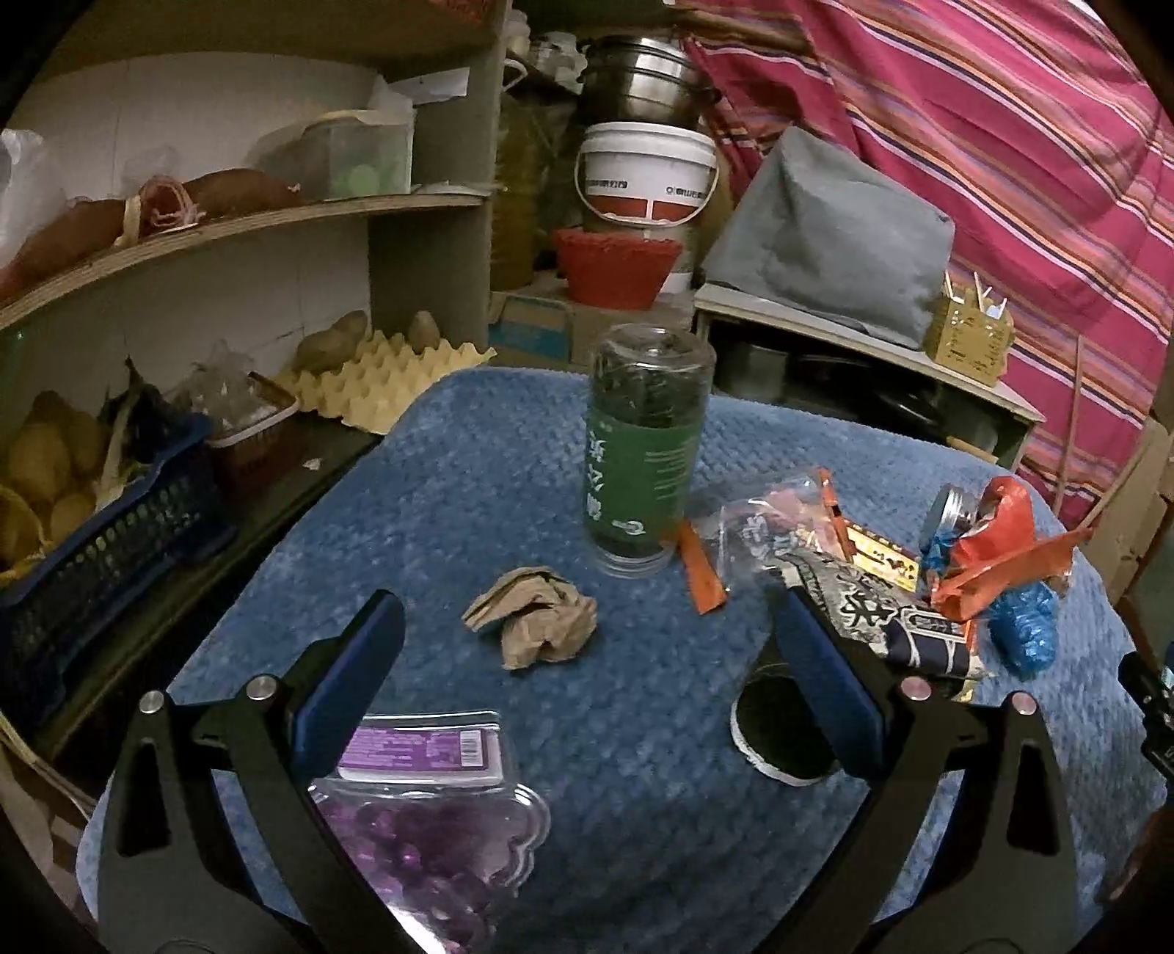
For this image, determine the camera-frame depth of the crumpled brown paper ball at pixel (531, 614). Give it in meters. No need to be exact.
around 0.19m
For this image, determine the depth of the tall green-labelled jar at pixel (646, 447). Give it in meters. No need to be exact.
around 0.20m
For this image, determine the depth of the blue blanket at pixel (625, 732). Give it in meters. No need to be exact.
around 0.17m
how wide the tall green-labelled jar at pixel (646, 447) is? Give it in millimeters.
around 54mm
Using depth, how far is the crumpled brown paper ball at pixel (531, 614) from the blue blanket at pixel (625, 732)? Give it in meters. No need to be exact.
around 0.07m
